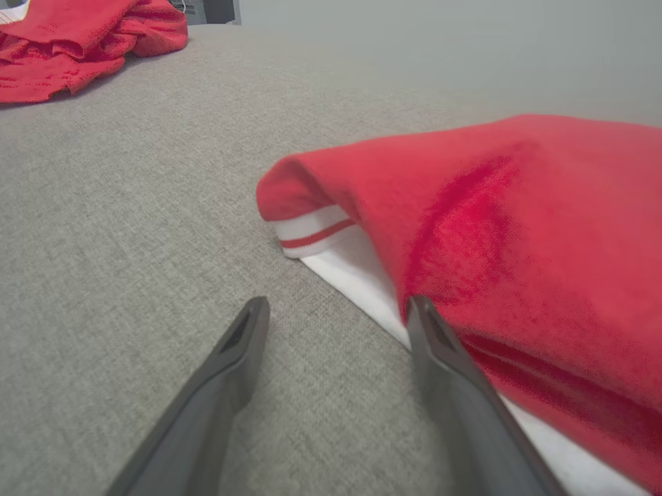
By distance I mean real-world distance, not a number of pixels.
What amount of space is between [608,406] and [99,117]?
0.276m

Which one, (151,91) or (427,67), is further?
(427,67)

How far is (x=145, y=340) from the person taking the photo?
101 mm

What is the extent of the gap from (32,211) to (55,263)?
0.043 m

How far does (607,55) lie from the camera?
0.414 metres

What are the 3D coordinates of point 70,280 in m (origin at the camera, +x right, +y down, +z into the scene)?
(-0.092, 0.011, 0.120)

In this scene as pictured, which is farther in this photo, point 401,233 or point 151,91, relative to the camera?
point 151,91

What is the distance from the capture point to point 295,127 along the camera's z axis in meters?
0.196

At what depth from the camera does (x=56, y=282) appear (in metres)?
0.119

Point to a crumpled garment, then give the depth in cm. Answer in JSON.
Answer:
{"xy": [65, 41], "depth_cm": 24.7}

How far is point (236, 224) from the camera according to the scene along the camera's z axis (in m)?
0.135

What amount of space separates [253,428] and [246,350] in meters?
0.020

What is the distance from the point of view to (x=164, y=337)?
101 millimetres

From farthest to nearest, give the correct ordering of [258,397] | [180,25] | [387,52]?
[387,52] → [180,25] → [258,397]

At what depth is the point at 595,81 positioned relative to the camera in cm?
43.5

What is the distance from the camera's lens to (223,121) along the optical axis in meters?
0.203

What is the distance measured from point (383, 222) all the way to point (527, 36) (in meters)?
0.521

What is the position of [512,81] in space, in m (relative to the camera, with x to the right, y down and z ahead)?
(0.261, -0.240, 0.504)
